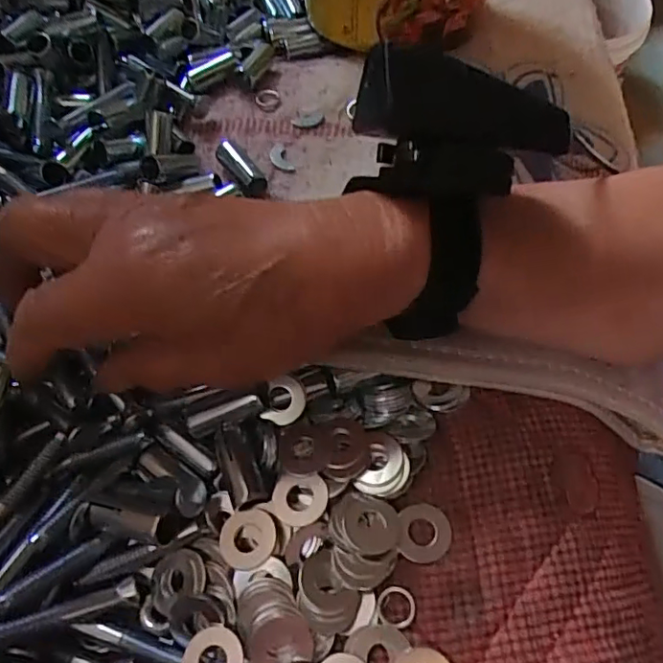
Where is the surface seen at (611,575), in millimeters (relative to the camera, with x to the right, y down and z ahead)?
(104, 91, 212)

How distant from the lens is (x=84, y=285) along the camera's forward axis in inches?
6.98

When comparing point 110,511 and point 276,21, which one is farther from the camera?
point 276,21

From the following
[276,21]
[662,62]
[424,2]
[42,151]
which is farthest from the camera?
[662,62]

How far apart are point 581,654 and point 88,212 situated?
0.23 metres

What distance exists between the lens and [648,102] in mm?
1108

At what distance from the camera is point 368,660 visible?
19.6cm

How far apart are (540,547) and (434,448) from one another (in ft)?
0.17

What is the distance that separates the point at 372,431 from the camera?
22.9 cm

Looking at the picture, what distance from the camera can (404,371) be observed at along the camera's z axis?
239 millimetres

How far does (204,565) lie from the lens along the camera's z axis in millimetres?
210

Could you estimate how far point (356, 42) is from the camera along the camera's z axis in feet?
1.14

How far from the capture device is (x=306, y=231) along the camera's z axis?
0.19 m

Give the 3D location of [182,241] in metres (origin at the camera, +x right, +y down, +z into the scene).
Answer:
(-0.047, -0.028, 0.181)

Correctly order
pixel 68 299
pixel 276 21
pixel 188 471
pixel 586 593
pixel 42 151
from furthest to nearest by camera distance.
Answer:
pixel 276 21, pixel 42 151, pixel 188 471, pixel 586 593, pixel 68 299

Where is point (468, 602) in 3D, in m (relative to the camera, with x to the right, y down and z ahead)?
(0.049, 0.096, 0.202)

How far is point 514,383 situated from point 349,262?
0.10 m

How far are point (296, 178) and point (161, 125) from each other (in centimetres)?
7.5

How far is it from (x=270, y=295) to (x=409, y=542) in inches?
4.26

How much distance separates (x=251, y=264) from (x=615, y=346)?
163 millimetres

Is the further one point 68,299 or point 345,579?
point 345,579

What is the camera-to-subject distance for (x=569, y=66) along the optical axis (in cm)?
36.1
